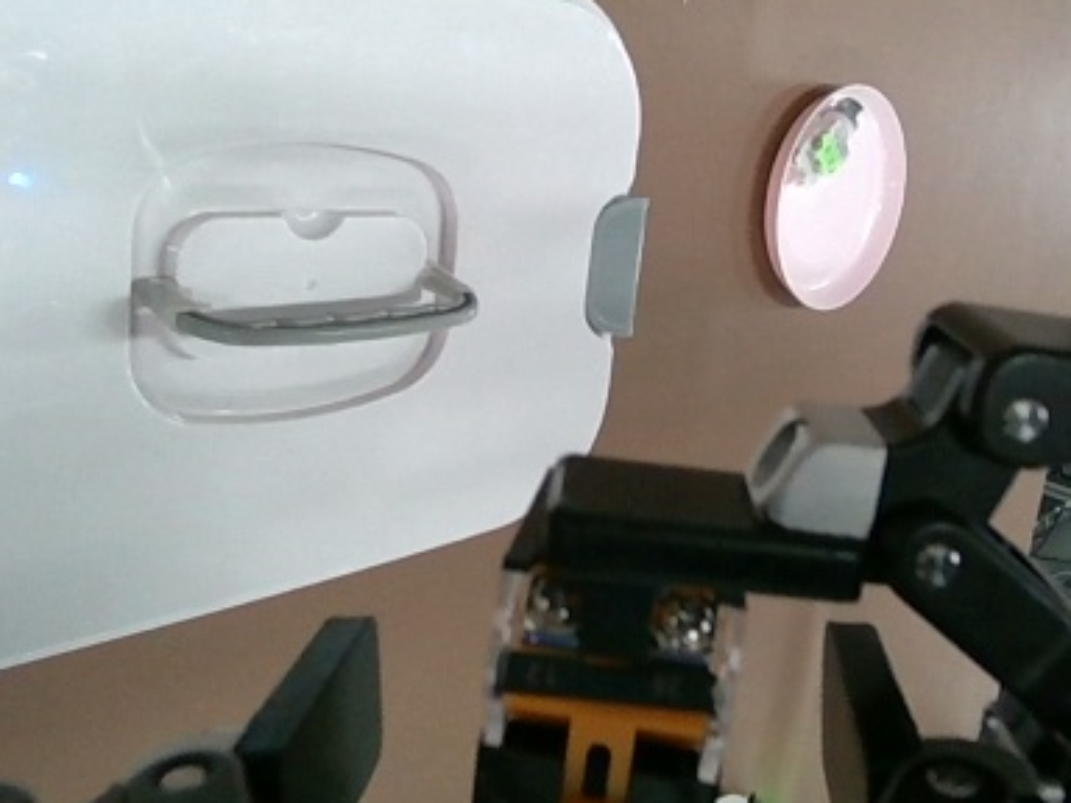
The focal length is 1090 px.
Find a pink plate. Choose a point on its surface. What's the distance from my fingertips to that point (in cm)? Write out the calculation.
Where the fingertips would meet: pixel (599, 704), depth ~ 16.4 cm
Pink plate: pixel (835, 199), depth ~ 87.7 cm
Forward = object depth - fingertip depth = 87.7 - 16.4 = 71.3 cm
Right of the fingertips ~ 14.7 cm
Down from the fingertips ~ -14.1 cm
Distance = sqrt(forward**2 + right**2 + down**2) = sqrt(71.3**2 + 14.7**2 + (-14.1)**2) = 74.2 cm
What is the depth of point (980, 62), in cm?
104.0
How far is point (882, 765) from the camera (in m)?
0.120
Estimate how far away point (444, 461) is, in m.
0.447
